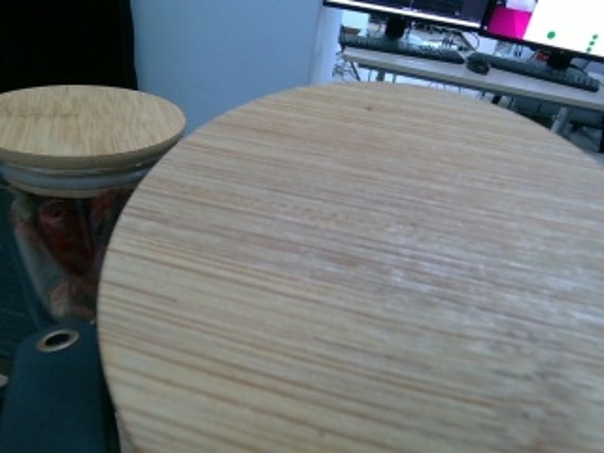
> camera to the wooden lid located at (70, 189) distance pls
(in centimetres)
Its depth is about 12.2 centimetres.
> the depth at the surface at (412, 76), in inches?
Roughly 49.1 inches.
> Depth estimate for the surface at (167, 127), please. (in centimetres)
13.8 centimetres.
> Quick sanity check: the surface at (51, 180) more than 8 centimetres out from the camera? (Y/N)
Y
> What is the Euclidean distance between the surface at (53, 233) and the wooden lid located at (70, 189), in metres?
Just about 0.019 metres.
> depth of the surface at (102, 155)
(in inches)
Around 4.6 inches.
